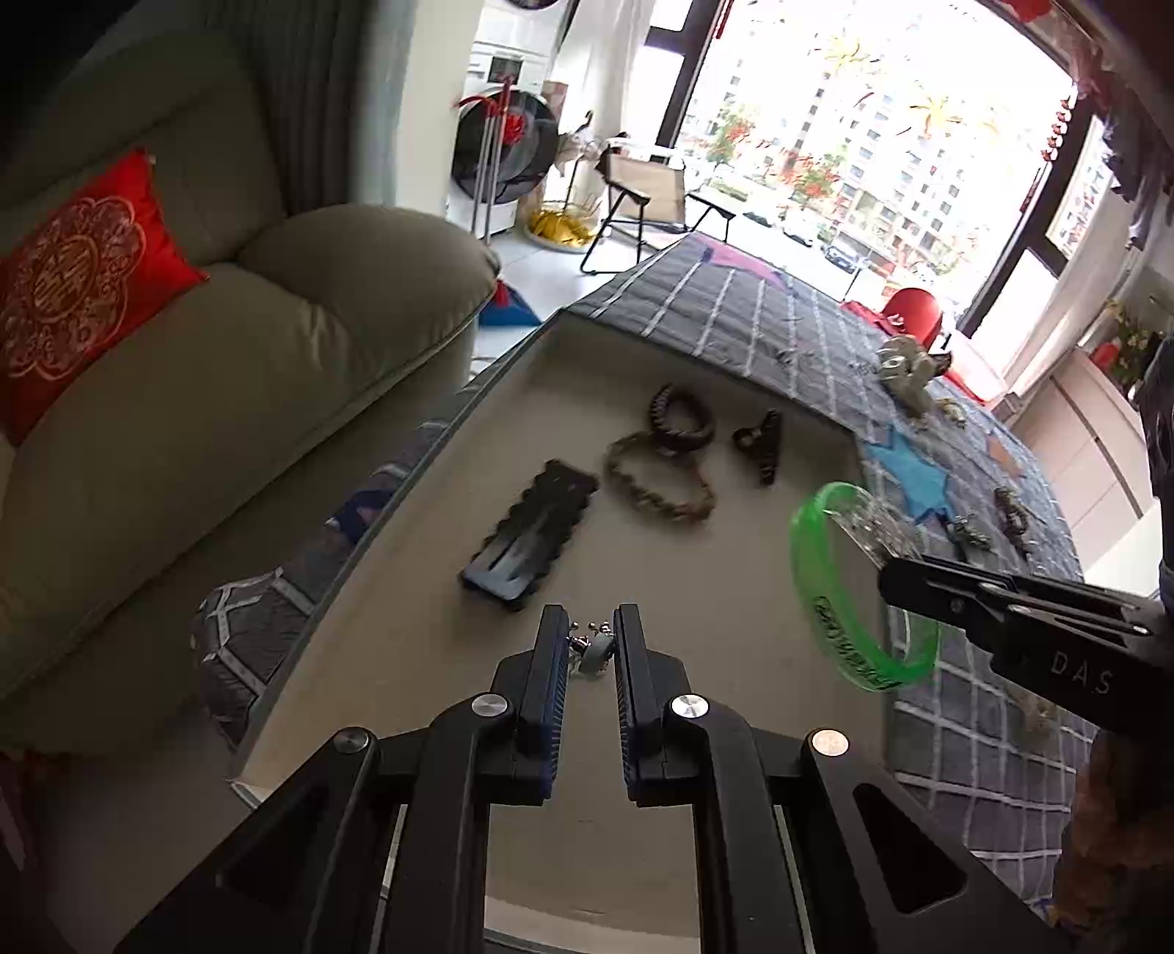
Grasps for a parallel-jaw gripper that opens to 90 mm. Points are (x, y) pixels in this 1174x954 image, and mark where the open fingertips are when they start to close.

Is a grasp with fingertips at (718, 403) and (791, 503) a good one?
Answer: Yes

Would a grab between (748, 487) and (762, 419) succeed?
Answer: Yes

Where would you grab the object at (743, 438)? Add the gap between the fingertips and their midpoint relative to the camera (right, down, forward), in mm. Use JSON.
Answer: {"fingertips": [[718, 450], [795, 452]], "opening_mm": 62, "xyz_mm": [99, -30, 253]}

